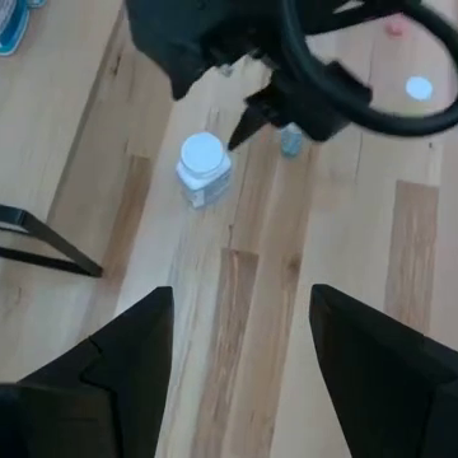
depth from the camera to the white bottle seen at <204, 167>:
37.1 centimetres
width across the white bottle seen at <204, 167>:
4.9 centimetres
